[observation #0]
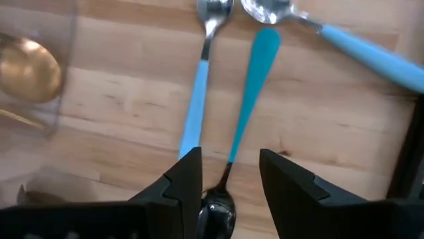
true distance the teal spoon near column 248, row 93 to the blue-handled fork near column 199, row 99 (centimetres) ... 4
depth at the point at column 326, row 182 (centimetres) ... 7
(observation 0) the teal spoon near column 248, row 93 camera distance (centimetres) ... 18
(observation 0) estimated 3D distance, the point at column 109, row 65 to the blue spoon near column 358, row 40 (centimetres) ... 20
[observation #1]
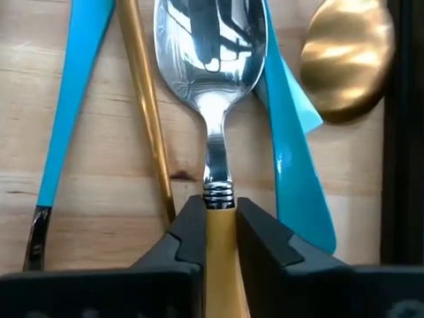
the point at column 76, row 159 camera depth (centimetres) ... 10
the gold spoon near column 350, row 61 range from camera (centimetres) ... 11
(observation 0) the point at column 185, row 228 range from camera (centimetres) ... 6
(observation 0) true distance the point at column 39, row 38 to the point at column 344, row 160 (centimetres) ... 29
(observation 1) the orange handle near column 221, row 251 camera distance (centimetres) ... 9
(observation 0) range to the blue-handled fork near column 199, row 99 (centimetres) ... 18
